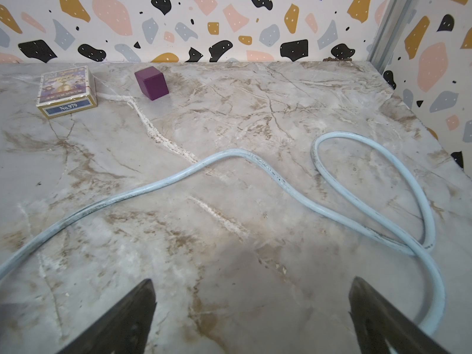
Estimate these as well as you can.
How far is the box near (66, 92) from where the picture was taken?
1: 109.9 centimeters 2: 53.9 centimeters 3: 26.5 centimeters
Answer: 3
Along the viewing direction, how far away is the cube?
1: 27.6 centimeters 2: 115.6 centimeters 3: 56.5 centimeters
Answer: 1
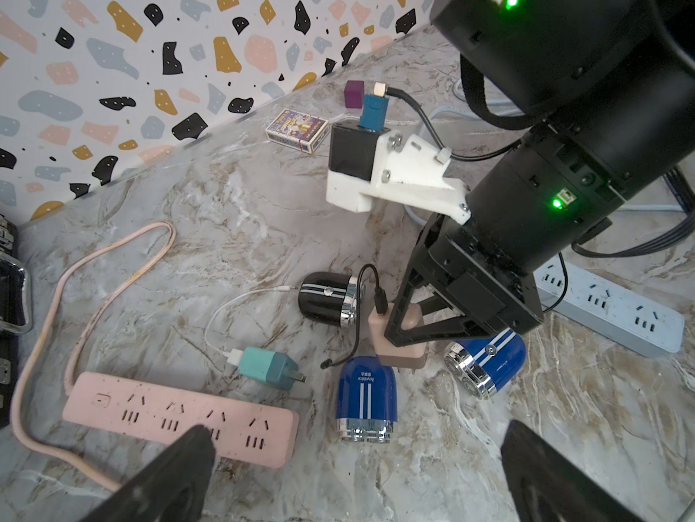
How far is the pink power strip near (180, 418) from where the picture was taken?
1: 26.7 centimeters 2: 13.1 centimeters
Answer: 1
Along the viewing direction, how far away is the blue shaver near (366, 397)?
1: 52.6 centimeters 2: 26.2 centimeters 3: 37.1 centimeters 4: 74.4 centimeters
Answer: 2
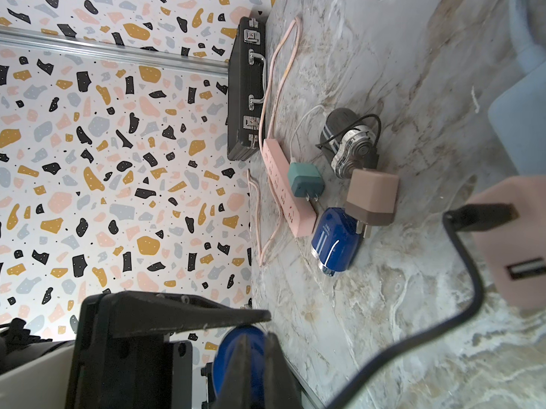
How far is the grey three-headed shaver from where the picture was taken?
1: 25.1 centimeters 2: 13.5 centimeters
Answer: 1
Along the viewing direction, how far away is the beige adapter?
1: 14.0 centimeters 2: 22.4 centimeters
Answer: 2
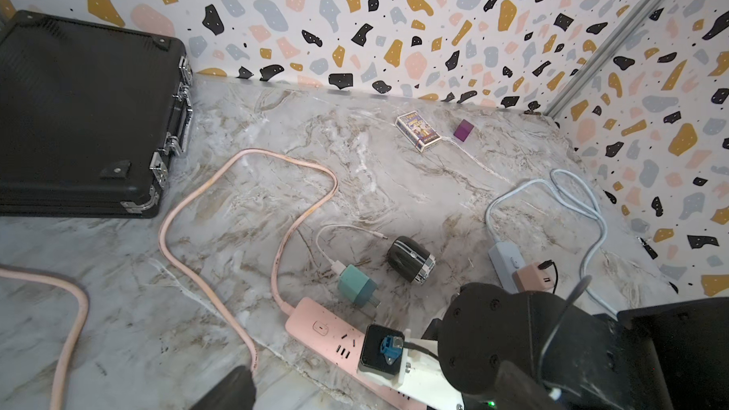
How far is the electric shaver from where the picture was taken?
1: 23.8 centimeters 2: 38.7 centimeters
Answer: 2
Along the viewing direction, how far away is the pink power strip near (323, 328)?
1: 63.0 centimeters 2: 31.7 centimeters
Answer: 2
